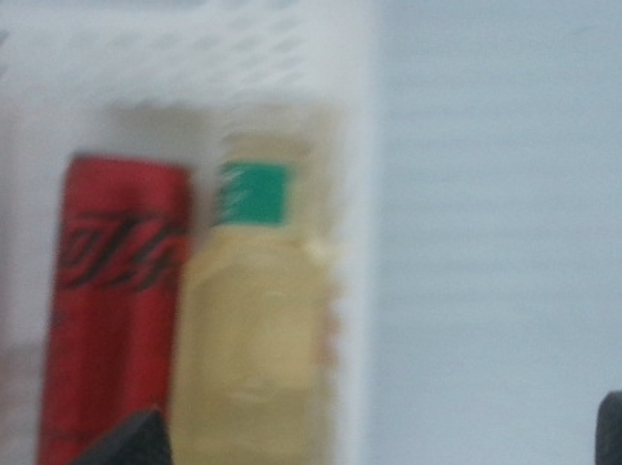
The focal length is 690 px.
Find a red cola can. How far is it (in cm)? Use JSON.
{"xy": [114, 313], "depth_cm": 29.0}
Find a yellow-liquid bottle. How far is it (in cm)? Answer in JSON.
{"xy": [257, 353], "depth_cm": 30.1}
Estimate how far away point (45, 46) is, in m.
0.27
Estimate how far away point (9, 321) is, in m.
0.34
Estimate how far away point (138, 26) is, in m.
0.25
